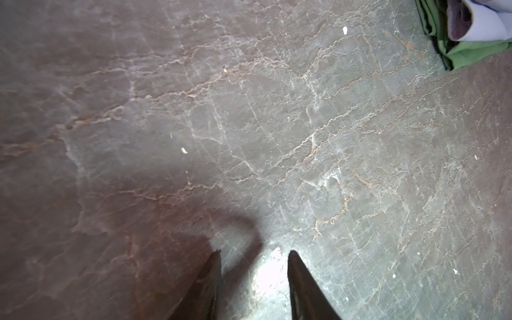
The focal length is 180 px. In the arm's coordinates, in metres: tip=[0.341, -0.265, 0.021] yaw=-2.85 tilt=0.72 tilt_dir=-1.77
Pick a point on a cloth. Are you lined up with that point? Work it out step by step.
Cloth: pixel (461, 54)
Where the gripper would land if lowered vertically: (246, 253)
Gap right in the picture ≈ 0.268 m
Gap up in the picture ≈ 0.184 m
Picture right, in the arm's axes = (cos(yaw), sin(yaw)) = (cos(-2.85), sin(-2.85)) = (-0.958, -0.287)
Picture up, in the arm's axes = (-sin(yaw), cos(yaw)) = (0.287, -0.958)
Move = gap right × picture right + gap up × picture up = 0.268 × (-0.958, -0.287) + 0.184 × (0.287, -0.958) = (-0.204, -0.253) m
New position = tip + move = (0.341, -0.265) + (-0.204, -0.253) = (0.137, -0.518) m
Distance to move = √((-0.204)² + (-0.253)²) = 0.325 m
Lined up (within 0.02 m)? 0.325 ≥ 0.02, so no
